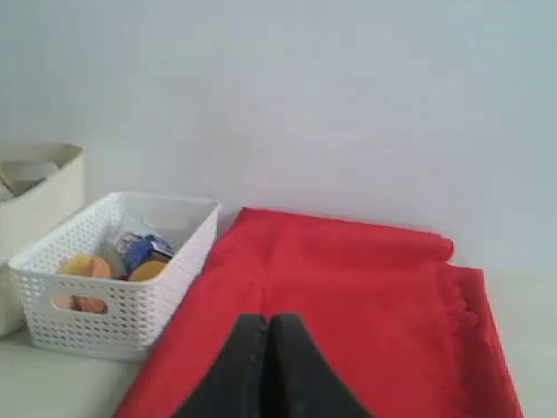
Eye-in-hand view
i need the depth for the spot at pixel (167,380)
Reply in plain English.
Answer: About 0.472 metres from the camera.
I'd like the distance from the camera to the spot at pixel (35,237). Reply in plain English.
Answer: About 0.554 metres.
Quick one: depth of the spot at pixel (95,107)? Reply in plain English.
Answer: Approximately 0.683 metres.
